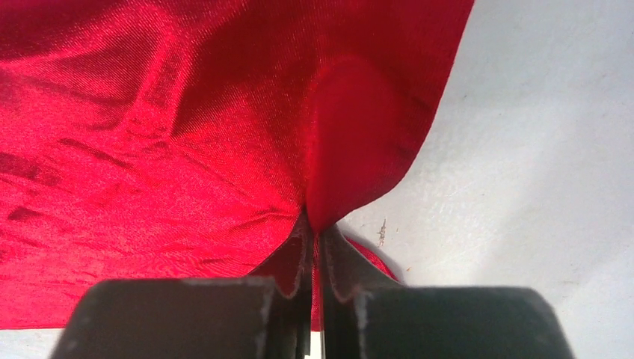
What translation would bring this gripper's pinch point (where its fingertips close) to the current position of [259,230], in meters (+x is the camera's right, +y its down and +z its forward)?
(-0.028, 0.008, 0.010)

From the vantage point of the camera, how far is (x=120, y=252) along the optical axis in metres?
0.18

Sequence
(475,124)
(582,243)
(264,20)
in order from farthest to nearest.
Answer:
(582,243) → (475,124) → (264,20)

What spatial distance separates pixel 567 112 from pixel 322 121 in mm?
81

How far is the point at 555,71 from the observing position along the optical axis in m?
0.10

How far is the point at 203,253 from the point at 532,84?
0.17 m

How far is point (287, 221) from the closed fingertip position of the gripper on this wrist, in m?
0.01

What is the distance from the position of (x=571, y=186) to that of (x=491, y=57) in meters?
0.08

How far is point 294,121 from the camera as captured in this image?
4.43 inches

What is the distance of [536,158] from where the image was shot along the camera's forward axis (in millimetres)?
121

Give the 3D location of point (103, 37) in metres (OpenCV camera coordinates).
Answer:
(-0.062, -0.041, 0.092)

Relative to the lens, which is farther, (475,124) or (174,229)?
(174,229)

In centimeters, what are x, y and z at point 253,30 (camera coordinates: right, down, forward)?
(-1.9, -4.2, 9.0)

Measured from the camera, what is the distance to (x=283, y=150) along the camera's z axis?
0.401ft

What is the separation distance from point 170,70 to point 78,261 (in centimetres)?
15.1

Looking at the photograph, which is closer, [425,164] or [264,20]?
[264,20]

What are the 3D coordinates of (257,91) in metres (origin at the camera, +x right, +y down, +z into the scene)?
(-0.020, -0.029, 0.105)

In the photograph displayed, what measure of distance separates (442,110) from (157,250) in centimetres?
15.9

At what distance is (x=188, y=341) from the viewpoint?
0.097 ft

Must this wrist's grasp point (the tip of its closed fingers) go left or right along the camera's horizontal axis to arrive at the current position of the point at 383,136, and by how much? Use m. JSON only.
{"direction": "right", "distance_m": 0.024}

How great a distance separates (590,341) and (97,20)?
0.38 metres

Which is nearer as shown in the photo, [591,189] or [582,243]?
[591,189]

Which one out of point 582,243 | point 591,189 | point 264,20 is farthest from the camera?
point 582,243

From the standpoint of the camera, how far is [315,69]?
9.8 cm

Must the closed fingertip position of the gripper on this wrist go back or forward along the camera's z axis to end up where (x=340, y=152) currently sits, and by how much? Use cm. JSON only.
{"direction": "back", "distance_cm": 3.2}

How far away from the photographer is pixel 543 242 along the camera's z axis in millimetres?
162

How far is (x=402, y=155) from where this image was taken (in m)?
0.12
